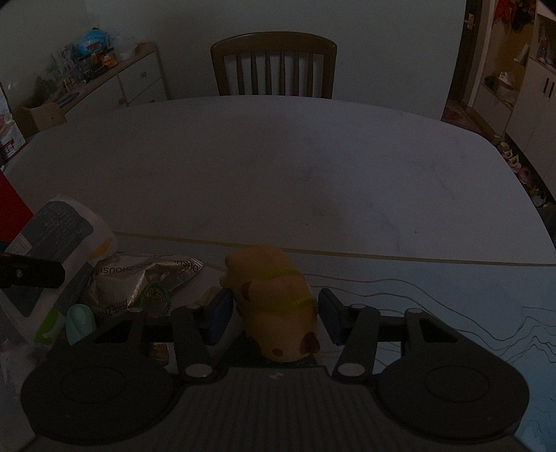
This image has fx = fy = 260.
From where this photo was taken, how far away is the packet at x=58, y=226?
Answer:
140 mm
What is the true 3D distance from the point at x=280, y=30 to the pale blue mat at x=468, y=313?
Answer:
1016 mm
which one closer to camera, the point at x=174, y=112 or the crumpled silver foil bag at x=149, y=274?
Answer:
the crumpled silver foil bag at x=149, y=274
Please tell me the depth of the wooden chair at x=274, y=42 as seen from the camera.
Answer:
707 mm
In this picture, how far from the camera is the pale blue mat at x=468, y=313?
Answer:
158 mm
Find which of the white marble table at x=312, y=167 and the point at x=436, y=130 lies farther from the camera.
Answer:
the point at x=436, y=130
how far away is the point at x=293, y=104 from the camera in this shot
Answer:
353 mm
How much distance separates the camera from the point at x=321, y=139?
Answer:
294 mm
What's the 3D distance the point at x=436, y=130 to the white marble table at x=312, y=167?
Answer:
225 mm
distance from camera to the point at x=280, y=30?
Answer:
752 mm
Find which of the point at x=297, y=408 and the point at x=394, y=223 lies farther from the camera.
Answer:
the point at x=394, y=223
